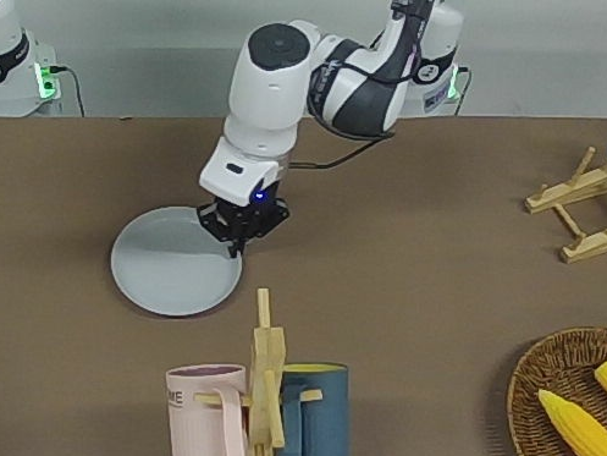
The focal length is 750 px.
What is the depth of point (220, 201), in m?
0.98
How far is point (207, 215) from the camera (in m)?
1.00
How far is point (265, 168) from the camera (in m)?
0.89
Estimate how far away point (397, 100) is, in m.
0.87
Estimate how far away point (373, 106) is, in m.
0.85
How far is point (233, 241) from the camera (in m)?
1.05
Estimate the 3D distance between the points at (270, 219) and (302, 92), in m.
0.24
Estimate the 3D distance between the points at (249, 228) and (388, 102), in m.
0.26
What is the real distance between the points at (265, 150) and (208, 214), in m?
0.16
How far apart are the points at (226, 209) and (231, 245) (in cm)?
8.5
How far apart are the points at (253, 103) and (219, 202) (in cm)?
19.7
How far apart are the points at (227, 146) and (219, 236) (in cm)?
16.7
